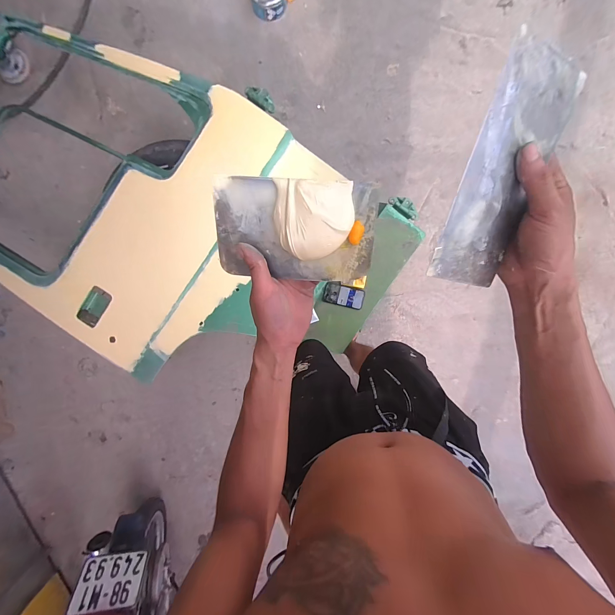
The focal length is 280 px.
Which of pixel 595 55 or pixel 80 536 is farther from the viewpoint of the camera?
pixel 80 536

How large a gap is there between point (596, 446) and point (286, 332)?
1.111 feet

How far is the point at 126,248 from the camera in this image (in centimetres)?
103.1

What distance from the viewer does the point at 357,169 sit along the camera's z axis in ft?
4.146

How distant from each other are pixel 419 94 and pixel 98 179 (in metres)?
1.496

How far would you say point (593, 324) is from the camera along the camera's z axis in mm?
1405

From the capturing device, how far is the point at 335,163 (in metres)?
1.289

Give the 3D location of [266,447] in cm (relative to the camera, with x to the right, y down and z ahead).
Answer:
(-5.1, 17.4, 35.1)

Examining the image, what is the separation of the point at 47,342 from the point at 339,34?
6.281ft

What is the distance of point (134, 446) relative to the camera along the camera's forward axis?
1.359 metres

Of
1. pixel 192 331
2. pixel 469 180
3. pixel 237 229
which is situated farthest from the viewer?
pixel 192 331

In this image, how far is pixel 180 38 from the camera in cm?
124.3

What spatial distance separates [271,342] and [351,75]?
1396 mm

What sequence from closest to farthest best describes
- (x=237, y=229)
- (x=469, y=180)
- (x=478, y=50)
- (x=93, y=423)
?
(x=469, y=180) → (x=237, y=229) → (x=478, y=50) → (x=93, y=423)

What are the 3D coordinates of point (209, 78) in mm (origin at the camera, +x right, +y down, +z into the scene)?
(-434, -1016, 1252)

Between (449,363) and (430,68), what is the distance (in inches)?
51.85

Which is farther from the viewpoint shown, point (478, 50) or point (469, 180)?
point (478, 50)

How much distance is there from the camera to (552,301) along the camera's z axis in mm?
286

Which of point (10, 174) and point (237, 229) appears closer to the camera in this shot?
point (237, 229)

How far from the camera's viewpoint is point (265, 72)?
4.027ft

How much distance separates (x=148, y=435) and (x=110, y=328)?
22.71 inches

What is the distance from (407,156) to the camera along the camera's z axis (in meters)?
1.257

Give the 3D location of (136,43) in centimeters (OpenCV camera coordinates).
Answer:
(-75.1, -116.1, 124.2)
